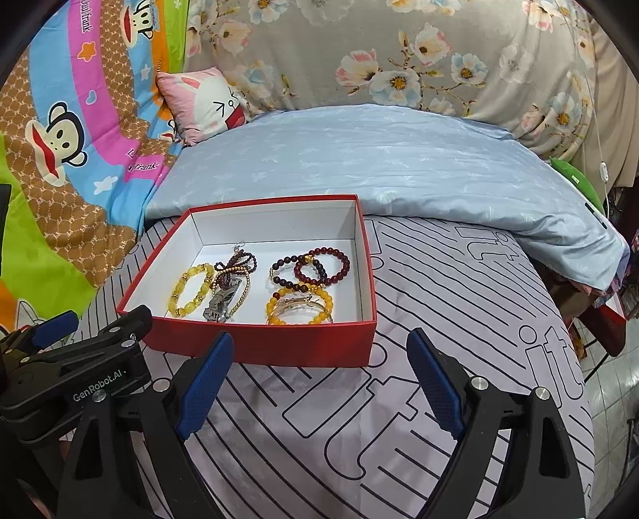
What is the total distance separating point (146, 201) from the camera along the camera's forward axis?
1.322ft

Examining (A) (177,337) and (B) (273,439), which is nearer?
(B) (273,439)

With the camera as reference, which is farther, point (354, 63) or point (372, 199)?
point (354, 63)

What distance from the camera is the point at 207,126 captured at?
0.741 m

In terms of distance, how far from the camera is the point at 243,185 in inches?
15.77

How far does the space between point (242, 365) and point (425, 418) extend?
0.530ft

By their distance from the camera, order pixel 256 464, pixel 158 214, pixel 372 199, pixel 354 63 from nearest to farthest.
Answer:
pixel 256 464, pixel 372 199, pixel 158 214, pixel 354 63

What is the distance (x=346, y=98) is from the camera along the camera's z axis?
0.883 m

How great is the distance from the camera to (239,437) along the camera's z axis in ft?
0.506

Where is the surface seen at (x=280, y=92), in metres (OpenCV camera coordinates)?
(-0.176, -0.772, 0.872)

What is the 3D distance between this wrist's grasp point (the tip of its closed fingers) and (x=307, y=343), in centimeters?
4.4

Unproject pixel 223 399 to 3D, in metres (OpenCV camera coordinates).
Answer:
(-0.083, 0.111, 0.178)

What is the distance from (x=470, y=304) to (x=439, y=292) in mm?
38

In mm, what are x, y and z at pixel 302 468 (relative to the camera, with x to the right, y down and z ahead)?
(-13, 146, 137)

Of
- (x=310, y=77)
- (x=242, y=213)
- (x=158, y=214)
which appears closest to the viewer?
(x=242, y=213)

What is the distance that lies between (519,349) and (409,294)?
13.8cm

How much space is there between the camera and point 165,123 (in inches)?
24.41

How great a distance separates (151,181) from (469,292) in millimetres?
625

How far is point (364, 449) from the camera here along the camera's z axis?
0.475ft

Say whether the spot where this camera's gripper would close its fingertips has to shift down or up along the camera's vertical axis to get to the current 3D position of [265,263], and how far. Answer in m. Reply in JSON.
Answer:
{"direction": "up", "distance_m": 0.043}

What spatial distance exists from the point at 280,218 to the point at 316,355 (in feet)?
0.616

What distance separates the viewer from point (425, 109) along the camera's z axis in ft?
2.800

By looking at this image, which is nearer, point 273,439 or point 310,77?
point 273,439

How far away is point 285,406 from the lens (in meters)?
0.174

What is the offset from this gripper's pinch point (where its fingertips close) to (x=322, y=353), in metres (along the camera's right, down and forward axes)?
(0.001, 0.027, 0.050)

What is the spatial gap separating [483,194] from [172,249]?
48.7 centimetres

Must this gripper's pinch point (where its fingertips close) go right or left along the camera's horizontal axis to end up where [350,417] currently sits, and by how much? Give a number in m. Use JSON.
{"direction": "right", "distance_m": 0.022}
